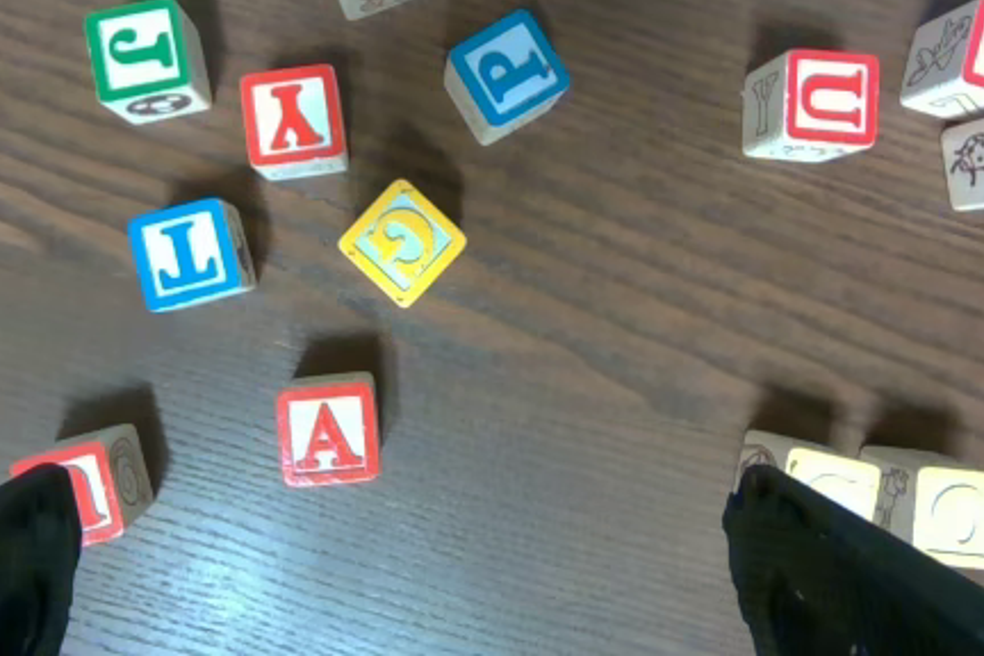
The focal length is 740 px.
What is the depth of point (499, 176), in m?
0.26
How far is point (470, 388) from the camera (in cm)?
26.0
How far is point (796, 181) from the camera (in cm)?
26.5
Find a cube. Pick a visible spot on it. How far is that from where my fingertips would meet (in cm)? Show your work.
Where the fingertips would meet: pixel (389, 509), depth ≈ 9.5 cm
Cube: pixel (187, 238), depth ≈ 23.1 cm
Forward = object depth − fingertip depth = 23.1 − 9.5 = 13.6 cm
Right of the fingertips ≈ -6.4 cm
Down from the fingertips ≈ -3.7 cm
Distance = √(forward² + right² + down²) = √(13.6² + (-6.4)² + (-3.7)²) = 15.5 cm
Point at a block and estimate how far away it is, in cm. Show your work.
Pixel: (506, 76)
Opposite edges: (478, 33), (530, 121)
Size in pixels = √((530 − 478)² + (121 − 33)²) = 102 px
Actual size ≈ 3.3 cm
Distance = focal length × actual size / size in pixels = 740 × 3.3 / 102 = 23.9 cm
